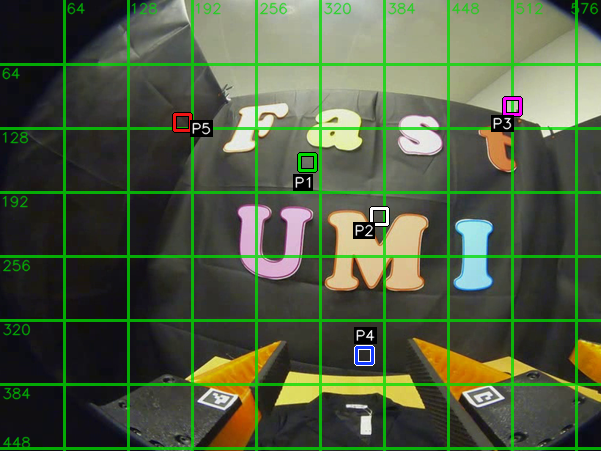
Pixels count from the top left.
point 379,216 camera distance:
0.763 metres
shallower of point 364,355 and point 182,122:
Point 364,355
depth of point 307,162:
0.901 metres
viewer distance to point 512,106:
0.722 metres
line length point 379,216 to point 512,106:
1.171 metres
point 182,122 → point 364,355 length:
1.286 metres
